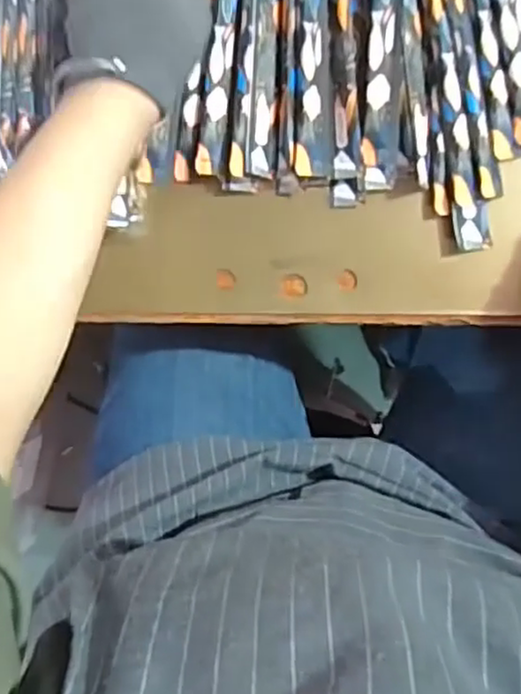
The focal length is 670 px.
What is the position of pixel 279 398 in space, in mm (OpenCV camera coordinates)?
(15, 41, 546)

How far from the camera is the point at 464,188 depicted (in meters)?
0.429

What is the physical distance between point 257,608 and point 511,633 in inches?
3.54

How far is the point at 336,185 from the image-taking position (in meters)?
0.443

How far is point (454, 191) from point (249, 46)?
16.2 centimetres

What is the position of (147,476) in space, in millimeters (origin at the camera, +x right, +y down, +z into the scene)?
(-81, 92, 483)

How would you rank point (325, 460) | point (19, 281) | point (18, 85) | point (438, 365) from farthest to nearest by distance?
point (438, 365), point (325, 460), point (18, 85), point (19, 281)

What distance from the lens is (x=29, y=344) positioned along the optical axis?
0.989 ft

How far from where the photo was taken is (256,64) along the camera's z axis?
427 millimetres

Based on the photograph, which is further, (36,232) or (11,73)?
(11,73)

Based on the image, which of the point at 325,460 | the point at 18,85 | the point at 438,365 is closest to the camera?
the point at 18,85

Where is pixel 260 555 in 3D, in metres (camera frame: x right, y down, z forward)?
(0.000, 0.080, 0.265)

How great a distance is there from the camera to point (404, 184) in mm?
438

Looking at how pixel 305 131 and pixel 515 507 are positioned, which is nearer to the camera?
pixel 305 131

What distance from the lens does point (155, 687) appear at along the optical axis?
212mm

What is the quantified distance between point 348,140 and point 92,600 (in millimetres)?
309

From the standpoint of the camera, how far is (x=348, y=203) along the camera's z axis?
44.4 centimetres

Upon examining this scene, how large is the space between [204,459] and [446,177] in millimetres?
253

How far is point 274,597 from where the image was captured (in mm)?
234

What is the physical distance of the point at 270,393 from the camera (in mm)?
539

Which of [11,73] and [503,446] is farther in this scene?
[503,446]

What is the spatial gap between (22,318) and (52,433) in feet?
2.284
